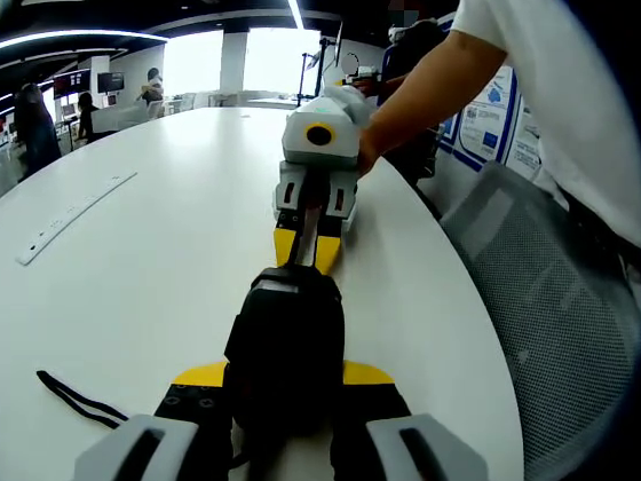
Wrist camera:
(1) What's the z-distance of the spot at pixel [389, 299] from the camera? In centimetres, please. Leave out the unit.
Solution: 21.6
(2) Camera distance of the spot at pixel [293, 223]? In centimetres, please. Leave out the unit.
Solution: 22.6
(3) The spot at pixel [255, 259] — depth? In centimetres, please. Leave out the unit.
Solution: 22.7
